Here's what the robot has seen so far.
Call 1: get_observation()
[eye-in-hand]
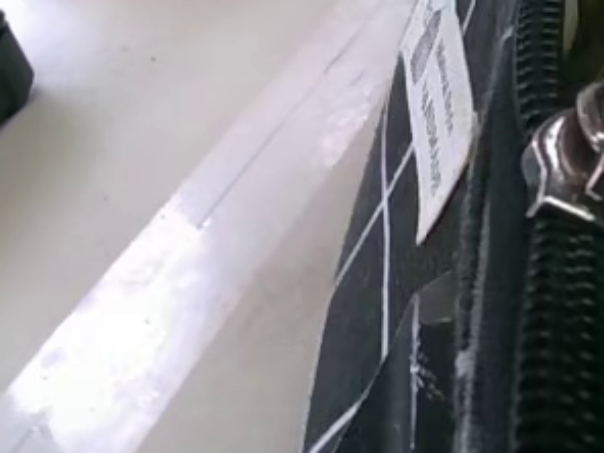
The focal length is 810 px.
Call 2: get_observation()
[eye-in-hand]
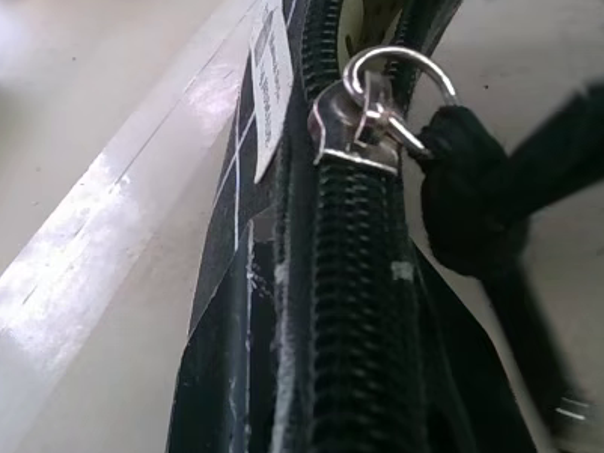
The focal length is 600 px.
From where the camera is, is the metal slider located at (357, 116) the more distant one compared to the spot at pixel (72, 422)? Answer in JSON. {"value": false}
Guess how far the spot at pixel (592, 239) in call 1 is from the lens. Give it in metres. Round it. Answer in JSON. {"value_m": 0.06}
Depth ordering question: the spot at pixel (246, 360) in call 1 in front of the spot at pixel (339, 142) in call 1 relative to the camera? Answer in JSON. {"value": true}
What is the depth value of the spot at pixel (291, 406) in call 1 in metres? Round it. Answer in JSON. {"value_m": 0.18}
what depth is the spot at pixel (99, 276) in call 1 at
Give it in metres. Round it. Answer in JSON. {"value_m": 0.24}
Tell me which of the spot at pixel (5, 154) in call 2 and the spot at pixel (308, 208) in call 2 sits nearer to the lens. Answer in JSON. {"value": "spot at pixel (308, 208) in call 2"}
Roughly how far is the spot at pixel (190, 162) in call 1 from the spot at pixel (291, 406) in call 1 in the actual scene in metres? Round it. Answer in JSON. {"value_m": 0.11}
